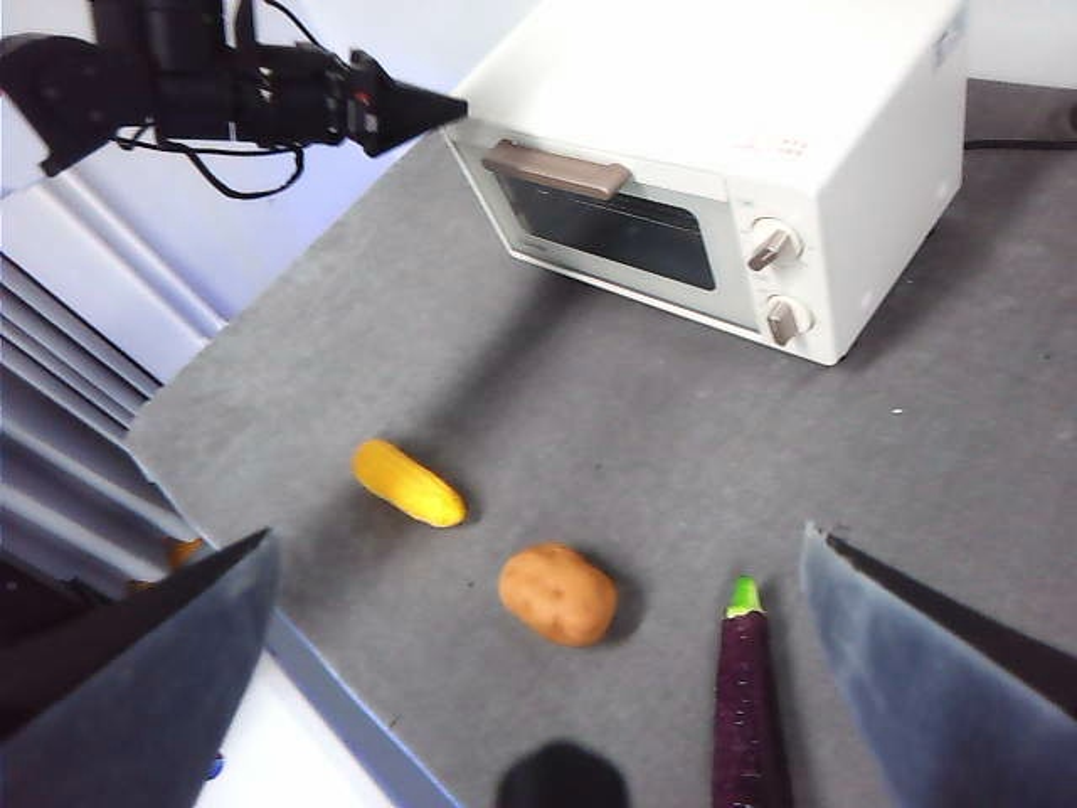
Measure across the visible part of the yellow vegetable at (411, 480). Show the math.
Real size ≈ 4.0 cm
Edge pixels: (395, 505), (422, 466)
Size in the image = sqrt((422 - 395)^2 + (505 - 466)^2) = 47 px
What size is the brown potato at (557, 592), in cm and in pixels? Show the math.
Real size ≈ 8.6 cm
Edge pixels: (512, 558), (606, 630)
Size in the image = sqrt((606 - 512)^2 + (630 - 558)^2) = 118 px
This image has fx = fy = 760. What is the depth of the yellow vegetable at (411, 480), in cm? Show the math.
Distance = focal length * real size / size in the image = 760 * 4.0 / 47 = 64.7 cm
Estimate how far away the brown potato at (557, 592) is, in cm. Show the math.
Distance = focal length * real size / size in the image = 760 * 8.6 / 118 = 55.4 cm
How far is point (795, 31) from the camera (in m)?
0.53
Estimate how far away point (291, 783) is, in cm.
56.8
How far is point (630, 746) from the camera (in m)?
0.50
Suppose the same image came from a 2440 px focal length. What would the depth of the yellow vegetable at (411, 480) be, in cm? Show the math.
Distance = focal length * real size / size in the image = 2440 * 4.0 / 47 = 207.7 cm
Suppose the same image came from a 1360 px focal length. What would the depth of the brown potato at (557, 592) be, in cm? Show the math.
Distance = focal length * real size / size in the image = 1360 * 8.6 / 118 = 99.1 cm
